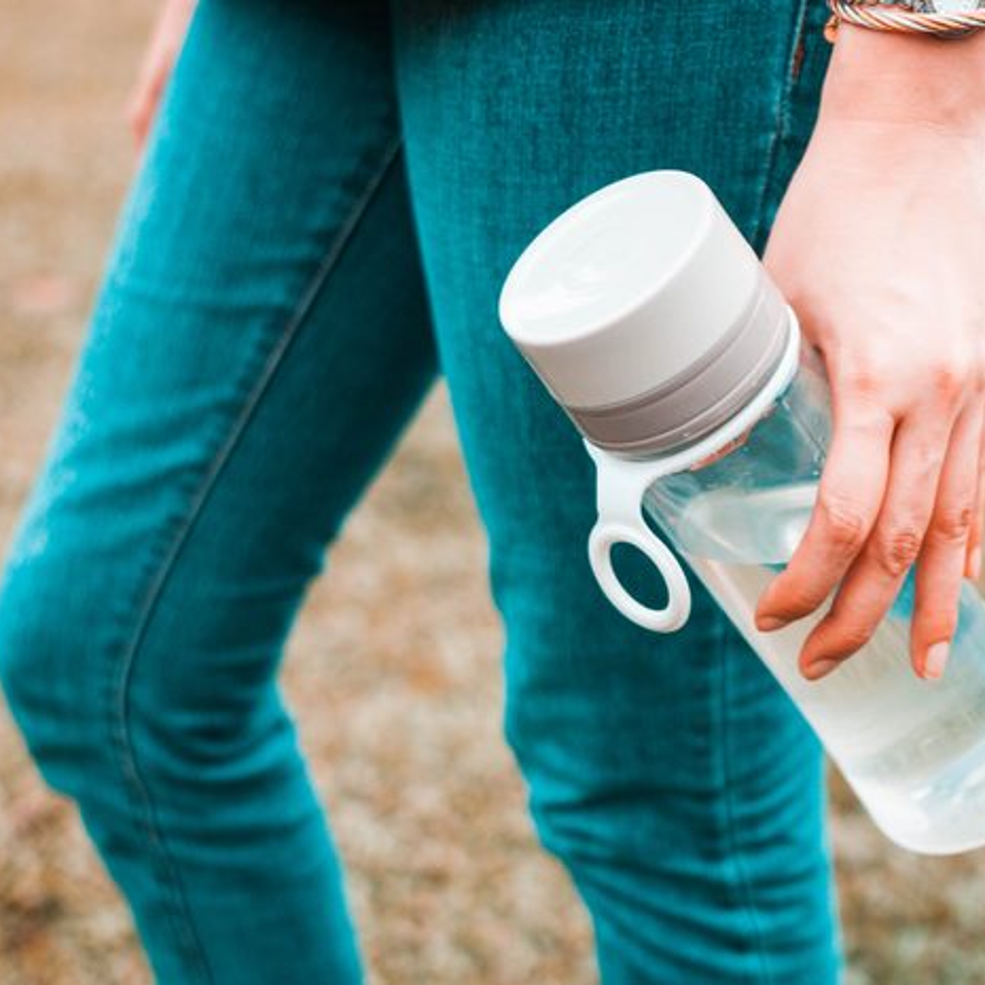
<question>Which is further into the scene, the spot at pixel (x=208, y=498) or the white bottle cap at (x=647, y=314)?</question>
<answer>I think the spot at pixel (x=208, y=498).</answer>
<question>Please tell me the depth of the bottle handle ring at (x=659, y=562) as seen from the camera. No need to be exact.</question>
<answer>The depth is 23 in.</answer>
<question>How far does the camera sit from the water bottle at (x=746, y=496)? No need to be exact.</question>
<answer>Approximately 25 in.</answer>
<question>How far is the bottle carry loop at (x=632, y=494) from me, looking through this camera? No need to be exact.</question>
<answer>It's 23 in away.</answer>
